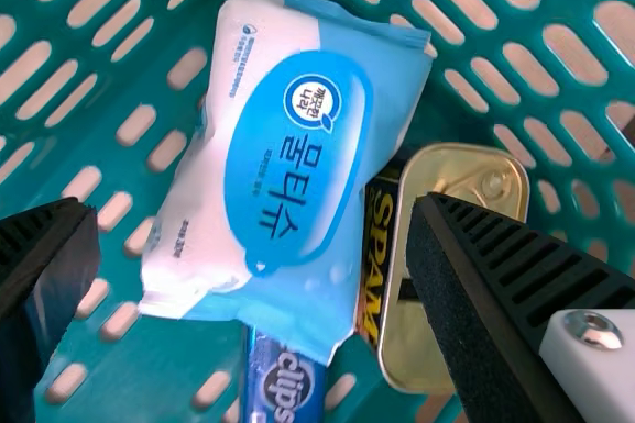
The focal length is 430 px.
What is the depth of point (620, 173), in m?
0.156
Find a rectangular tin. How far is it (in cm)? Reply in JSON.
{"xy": [408, 342], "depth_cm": 17.0}
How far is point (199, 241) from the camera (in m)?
0.152
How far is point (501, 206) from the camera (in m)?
0.171
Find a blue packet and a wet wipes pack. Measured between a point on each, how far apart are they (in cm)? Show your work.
Blue packet: pixel (283, 391), depth ≈ 18.7 cm
Wet wipes pack: pixel (283, 156), depth ≈ 14.9 cm
Difference across the image ≈ 10.2 cm
Depth difference = 18.7 − 14.9 = 3.8 cm
Total distance = √(difference across the image² + depth difference²) = √(10.2² + 3.8²) = 10.9 cm
